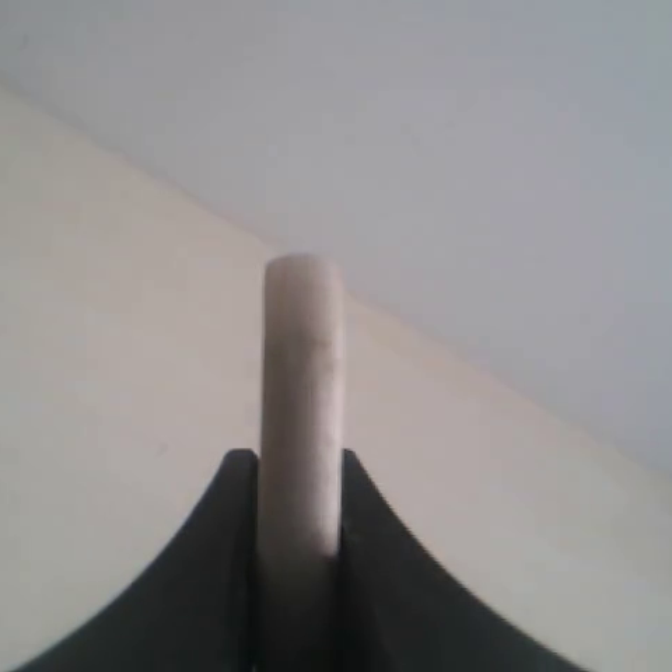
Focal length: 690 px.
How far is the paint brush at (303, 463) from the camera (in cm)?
9.3
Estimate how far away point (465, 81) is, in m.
0.462
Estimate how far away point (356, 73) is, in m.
0.467
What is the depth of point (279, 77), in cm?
47.4
